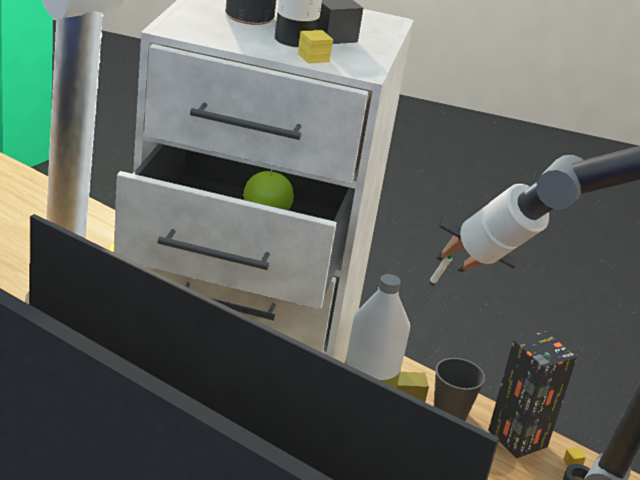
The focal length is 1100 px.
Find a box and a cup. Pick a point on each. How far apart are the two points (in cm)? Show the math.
Box: pixel (531, 393), depth ≈ 175.5 cm
Cup: pixel (457, 386), depth ≈ 190.0 cm
Offset across the image ≈ 10.0 cm
Depth offset = 190.0 - 175.5 = 14.5 cm
Straight-line distance = sqrt(offset across the image^2 + depth offset^2) = sqrt(10.0^2 + 14.5^2) = 17.6 cm
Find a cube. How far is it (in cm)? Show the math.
Position in the image: (315, 46)
Opposite edges: (299, 47), (331, 47)
Apparent size = 331 - 299 = 32 px
True size ≈ 4.4 cm
Distance = focal length * true size / apparent size = 1100 * 4.4 / 32 = 151.2 cm
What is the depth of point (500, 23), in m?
4.46
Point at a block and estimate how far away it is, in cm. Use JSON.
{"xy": [574, 456], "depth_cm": 180.5}
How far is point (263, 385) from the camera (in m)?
1.21
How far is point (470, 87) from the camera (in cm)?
461.4
